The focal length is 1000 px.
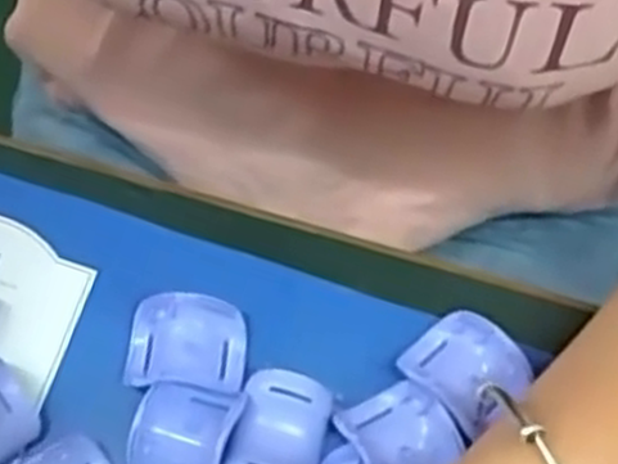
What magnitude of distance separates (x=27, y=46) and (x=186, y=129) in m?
0.09

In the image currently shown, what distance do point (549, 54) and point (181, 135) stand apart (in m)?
0.21

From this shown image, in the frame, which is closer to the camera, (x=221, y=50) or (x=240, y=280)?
(x=240, y=280)

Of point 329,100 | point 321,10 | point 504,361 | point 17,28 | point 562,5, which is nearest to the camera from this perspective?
point 562,5

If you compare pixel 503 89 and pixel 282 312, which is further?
pixel 282 312

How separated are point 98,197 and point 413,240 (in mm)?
147

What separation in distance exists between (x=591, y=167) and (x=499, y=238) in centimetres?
5.1

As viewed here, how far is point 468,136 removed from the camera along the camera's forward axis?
409 mm

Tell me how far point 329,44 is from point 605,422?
0.424ft

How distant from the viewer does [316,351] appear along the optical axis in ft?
1.10

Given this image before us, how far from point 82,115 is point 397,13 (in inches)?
9.99

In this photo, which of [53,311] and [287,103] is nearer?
[53,311]

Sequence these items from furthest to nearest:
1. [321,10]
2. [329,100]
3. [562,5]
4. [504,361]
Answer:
1. [329,100]
2. [504,361]
3. [321,10]
4. [562,5]

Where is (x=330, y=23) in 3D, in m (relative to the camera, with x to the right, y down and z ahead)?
(0.006, -0.058, 0.283)

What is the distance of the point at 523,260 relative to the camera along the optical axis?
463mm

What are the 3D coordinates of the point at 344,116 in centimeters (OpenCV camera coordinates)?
(1.5, -4.7, 41.0)

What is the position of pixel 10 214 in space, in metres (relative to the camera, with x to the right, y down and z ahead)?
(-0.103, -0.006, 0.345)

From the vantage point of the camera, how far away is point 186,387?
321mm

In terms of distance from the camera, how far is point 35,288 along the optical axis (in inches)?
13.22

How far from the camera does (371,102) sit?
40.8cm

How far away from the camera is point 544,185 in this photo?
0.43 metres

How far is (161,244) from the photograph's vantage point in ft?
1.14

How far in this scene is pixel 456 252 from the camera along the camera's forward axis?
1.508 ft
